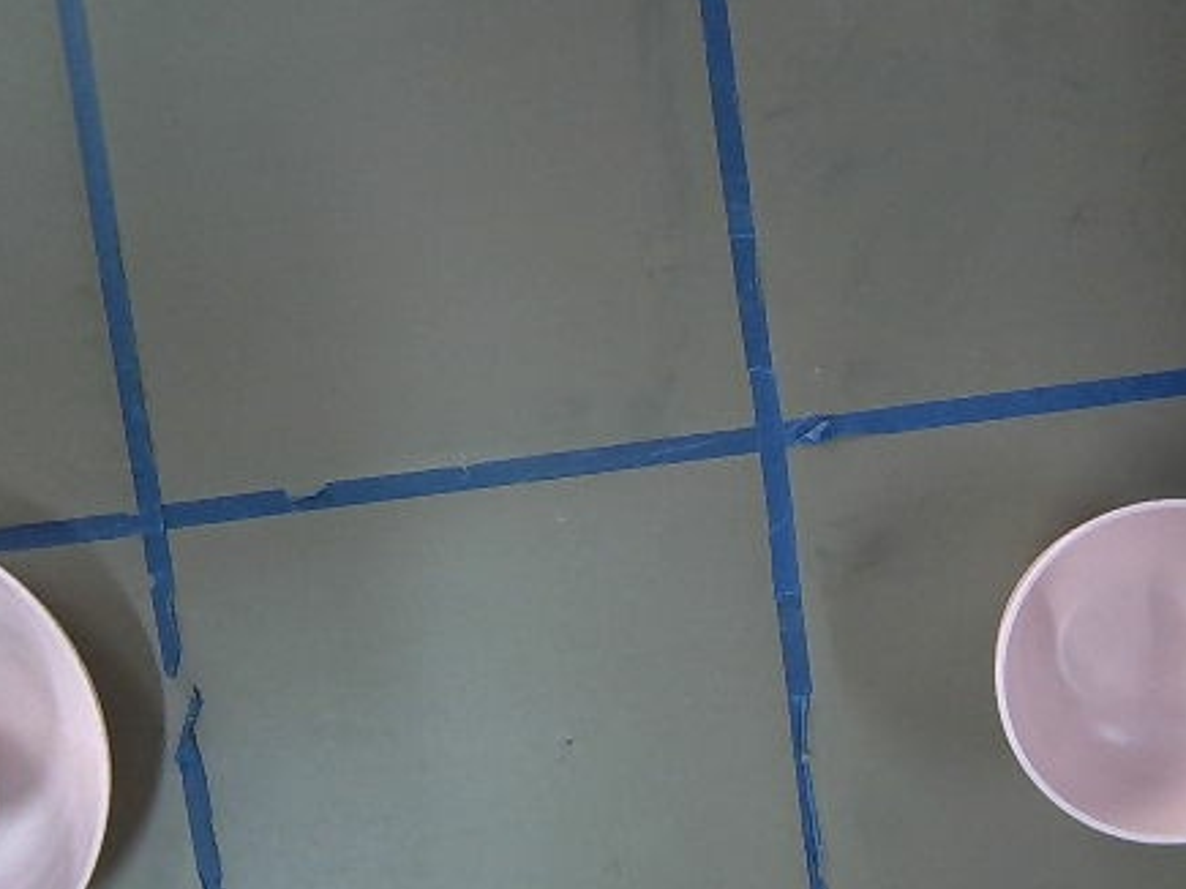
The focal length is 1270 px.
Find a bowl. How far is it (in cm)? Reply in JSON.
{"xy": [1171, 661], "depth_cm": 47.9}
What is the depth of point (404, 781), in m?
0.498
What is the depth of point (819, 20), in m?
0.464
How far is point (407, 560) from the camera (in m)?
0.489
